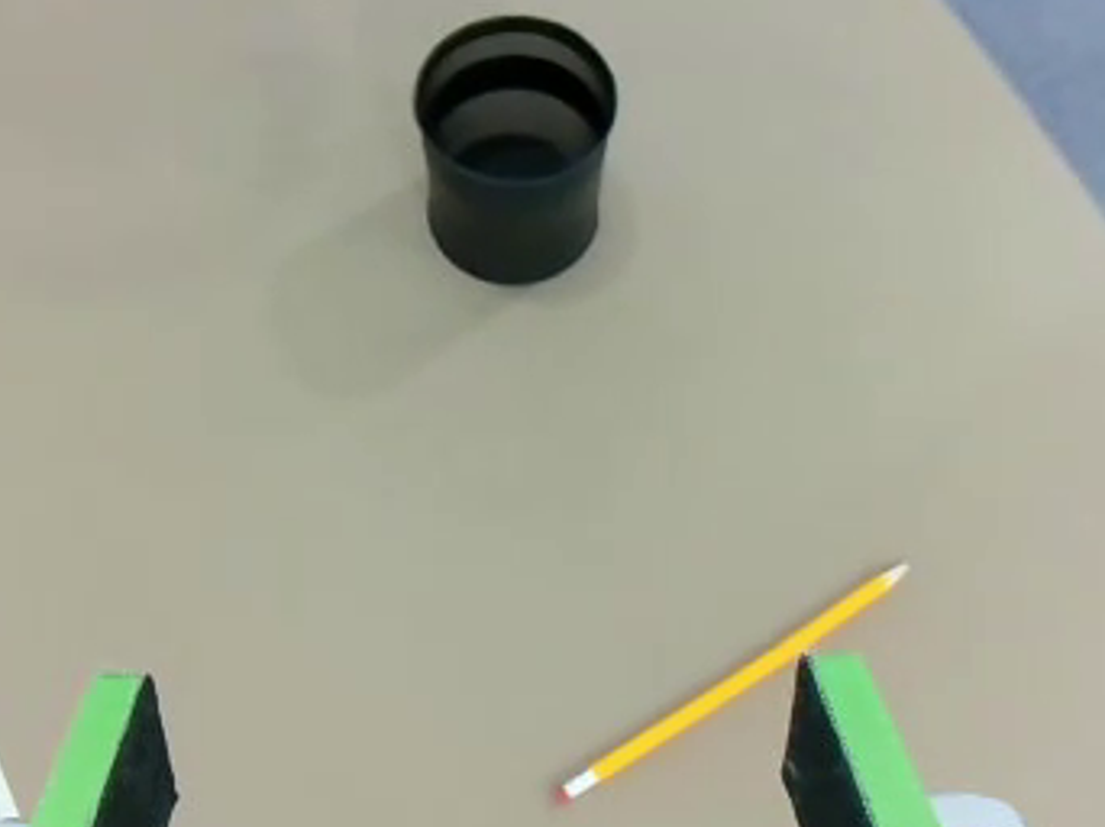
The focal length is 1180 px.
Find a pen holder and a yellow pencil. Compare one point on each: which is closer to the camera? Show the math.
Pen holder: pixel (512, 92), depth ~ 52.2 cm
Yellow pencil: pixel (599, 770), depth ~ 46.1 cm
Depths: 46.1 < 52.2
Closer to the camera: yellow pencil
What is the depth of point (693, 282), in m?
0.54
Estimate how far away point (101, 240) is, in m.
0.56
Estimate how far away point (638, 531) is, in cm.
50.3
